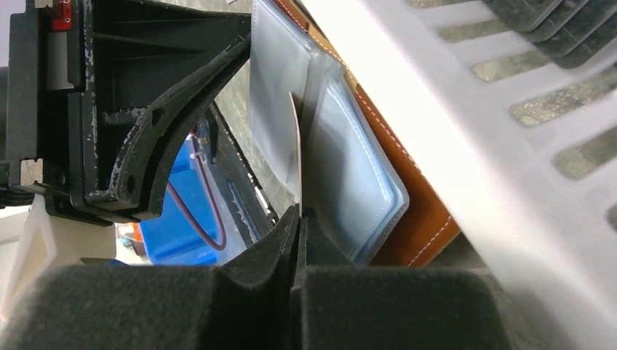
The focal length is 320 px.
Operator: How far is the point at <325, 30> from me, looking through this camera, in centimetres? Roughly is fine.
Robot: The camera is 6 cm from the point at <325, 30>.
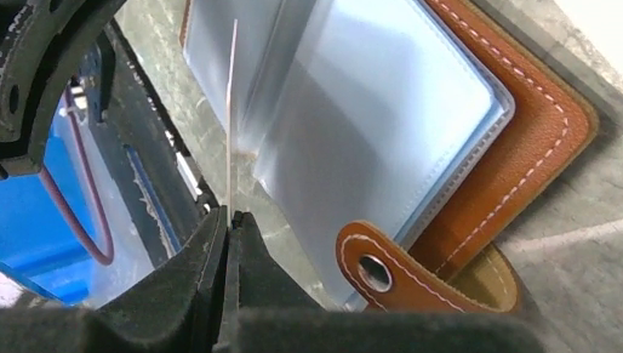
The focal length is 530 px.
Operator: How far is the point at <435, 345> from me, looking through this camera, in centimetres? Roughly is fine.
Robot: The camera is 3 cm from the point at <435, 345>.
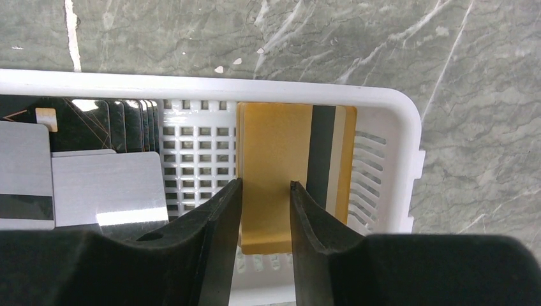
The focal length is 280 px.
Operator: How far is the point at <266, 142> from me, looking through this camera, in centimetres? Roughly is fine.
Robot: The camera is 14 cm from the point at <266, 142>.
